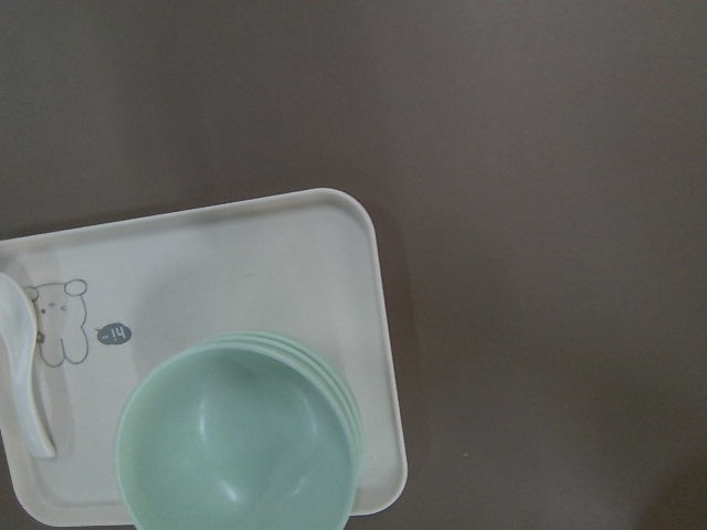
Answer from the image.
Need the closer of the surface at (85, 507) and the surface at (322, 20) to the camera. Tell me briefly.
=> The surface at (322, 20) is in front.
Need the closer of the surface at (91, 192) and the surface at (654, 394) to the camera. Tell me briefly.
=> The surface at (654, 394) is in front.
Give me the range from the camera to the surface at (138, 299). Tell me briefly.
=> 36.8 cm.
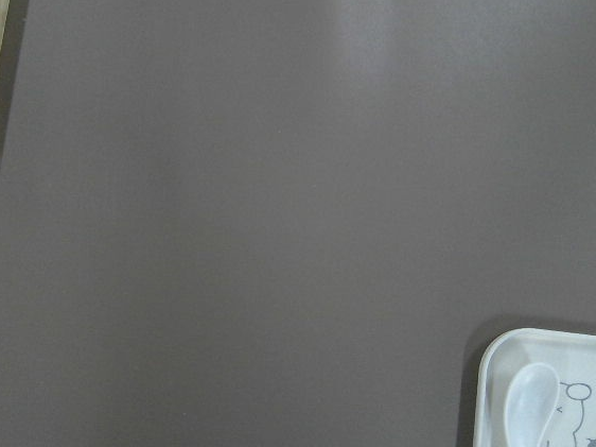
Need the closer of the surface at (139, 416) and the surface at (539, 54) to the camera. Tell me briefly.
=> The surface at (139, 416) is in front.
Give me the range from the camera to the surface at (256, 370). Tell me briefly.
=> 33.7 cm.
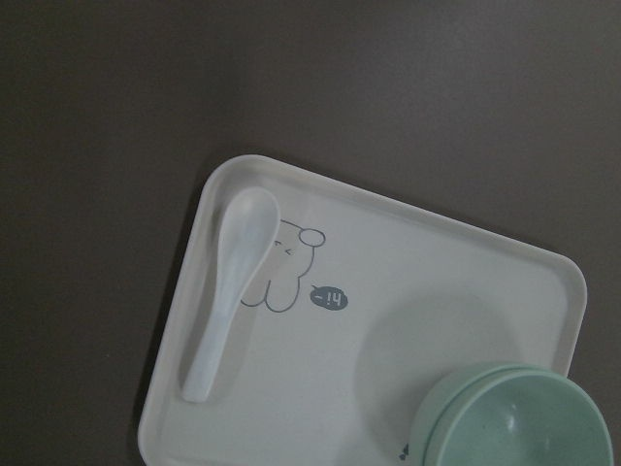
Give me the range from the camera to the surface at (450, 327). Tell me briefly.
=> 36.7 cm.
